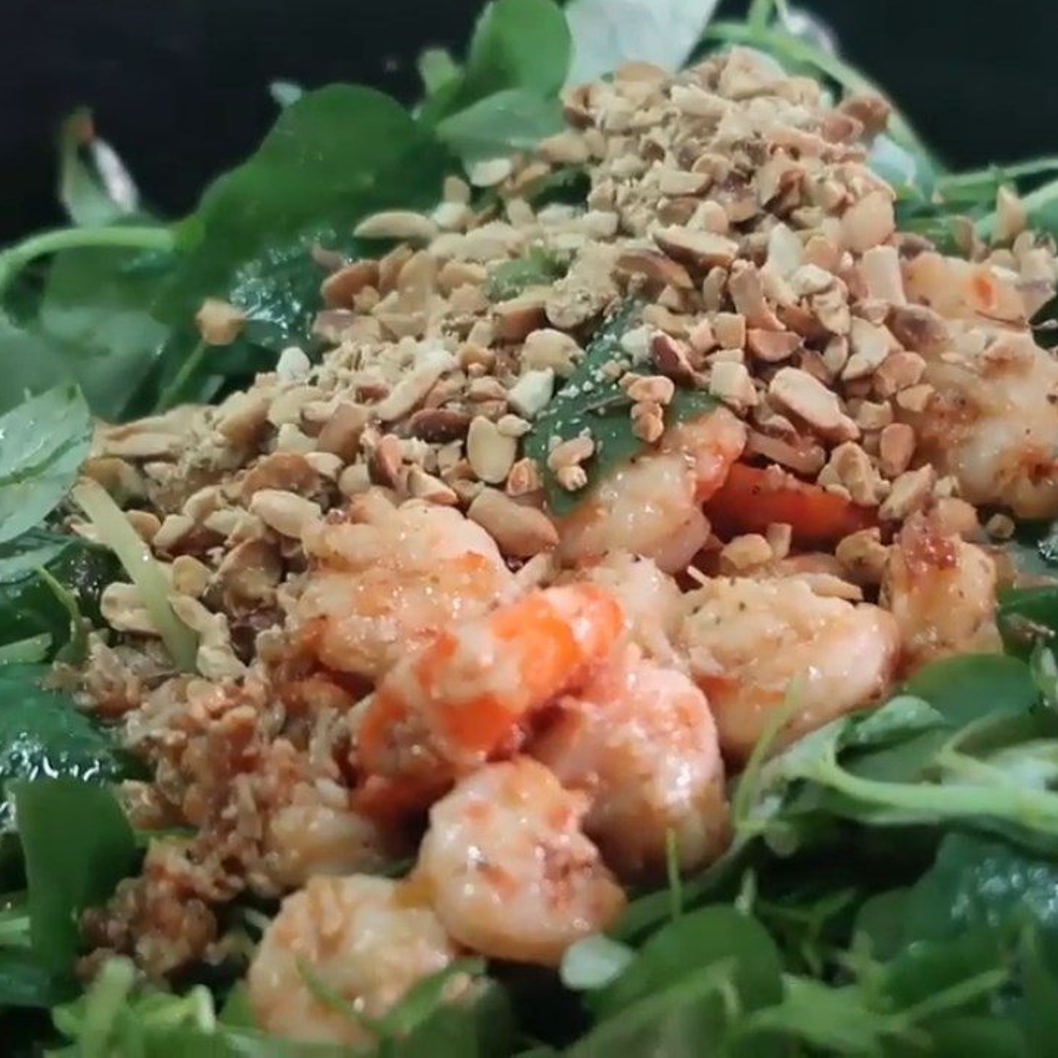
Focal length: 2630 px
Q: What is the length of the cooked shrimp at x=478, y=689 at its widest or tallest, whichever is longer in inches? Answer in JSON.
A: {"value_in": 1.5}
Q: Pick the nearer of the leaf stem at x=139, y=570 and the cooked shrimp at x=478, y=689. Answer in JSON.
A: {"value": "cooked shrimp"}
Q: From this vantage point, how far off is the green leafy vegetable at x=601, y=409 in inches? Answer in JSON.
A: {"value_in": 14.2}
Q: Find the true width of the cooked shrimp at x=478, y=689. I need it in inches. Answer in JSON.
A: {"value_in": 0.6}
